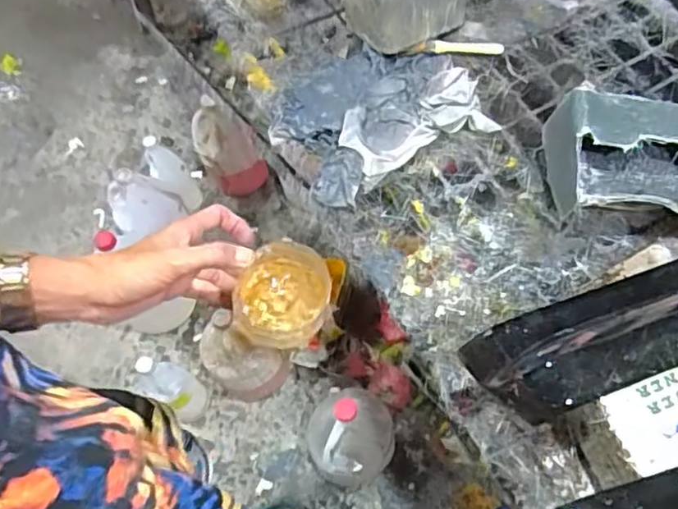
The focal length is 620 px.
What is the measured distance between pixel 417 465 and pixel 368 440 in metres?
0.169

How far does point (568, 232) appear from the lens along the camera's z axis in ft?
2.339

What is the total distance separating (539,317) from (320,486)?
2.940 feet

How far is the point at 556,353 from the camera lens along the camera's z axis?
0.507 meters

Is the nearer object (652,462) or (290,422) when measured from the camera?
(652,462)

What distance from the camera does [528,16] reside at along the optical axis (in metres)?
0.880

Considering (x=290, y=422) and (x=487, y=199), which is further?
(x=290, y=422)

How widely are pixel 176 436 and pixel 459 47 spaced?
61.8 cm

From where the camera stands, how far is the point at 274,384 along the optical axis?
55.63 inches

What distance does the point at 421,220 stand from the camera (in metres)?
0.749

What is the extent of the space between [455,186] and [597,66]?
0.297m

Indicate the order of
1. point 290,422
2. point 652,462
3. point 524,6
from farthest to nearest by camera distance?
point 290,422 → point 524,6 → point 652,462

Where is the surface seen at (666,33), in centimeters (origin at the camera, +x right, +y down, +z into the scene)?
(48.0, -32.2, 83.6)

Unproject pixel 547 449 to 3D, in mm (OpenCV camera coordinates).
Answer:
(206, 189, 595)

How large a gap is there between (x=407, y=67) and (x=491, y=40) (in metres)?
0.131

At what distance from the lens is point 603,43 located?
2.787 feet

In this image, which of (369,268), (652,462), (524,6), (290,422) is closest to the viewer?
(652,462)

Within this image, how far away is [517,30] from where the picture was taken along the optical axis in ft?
2.842

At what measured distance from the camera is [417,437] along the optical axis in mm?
1317

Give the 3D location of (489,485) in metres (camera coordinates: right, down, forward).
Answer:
(0.313, 0.463, 1.253)

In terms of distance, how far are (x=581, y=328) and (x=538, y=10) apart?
1.981 feet

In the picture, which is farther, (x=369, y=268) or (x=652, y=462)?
(x=369, y=268)

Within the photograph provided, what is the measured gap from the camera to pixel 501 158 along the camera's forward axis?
790mm
